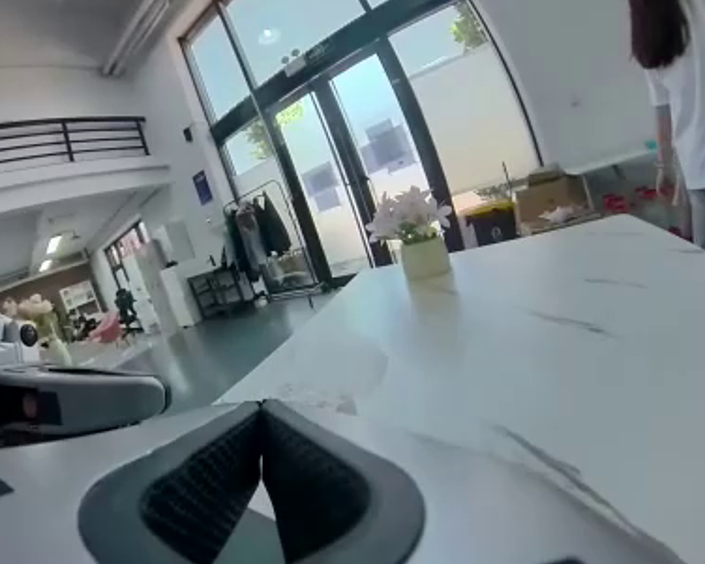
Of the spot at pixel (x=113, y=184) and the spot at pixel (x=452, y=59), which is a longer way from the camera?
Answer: The spot at pixel (x=113, y=184).
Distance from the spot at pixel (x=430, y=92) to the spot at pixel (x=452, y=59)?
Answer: ~0.41 m.
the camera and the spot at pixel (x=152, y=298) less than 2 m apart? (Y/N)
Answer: N.
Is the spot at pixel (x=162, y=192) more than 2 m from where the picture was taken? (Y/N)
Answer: Y.
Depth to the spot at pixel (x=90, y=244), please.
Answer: ~3.82 m.
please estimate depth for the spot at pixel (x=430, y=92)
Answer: ~2.58 m.
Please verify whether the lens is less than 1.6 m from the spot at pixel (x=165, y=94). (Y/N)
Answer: N.
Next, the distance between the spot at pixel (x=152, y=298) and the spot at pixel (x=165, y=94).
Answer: ~3.41 m.
